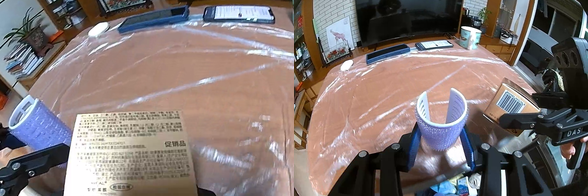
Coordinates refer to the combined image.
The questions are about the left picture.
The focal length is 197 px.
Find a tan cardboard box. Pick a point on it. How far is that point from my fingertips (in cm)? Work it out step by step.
Where the fingertips would meet: pixel (134, 181), depth ≈ 12.9 cm
Tan cardboard box: pixel (130, 164), depth ≈ 8.4 cm
Forward = object depth - fingertip depth = 8.4 - 12.9 = -4.5 cm
Right of the fingertips ≈ -0.2 cm
Down from the fingertips ≈ -2.0 cm
Total distance = √(forward² + right² + down²) = √((-4.5)² + (-0.2)² + (-2.0)²) = 4.9 cm
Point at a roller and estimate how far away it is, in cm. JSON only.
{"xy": [40, 129], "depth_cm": 13.6}
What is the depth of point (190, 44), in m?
0.29
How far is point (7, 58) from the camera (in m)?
1.41
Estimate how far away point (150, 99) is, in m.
0.25
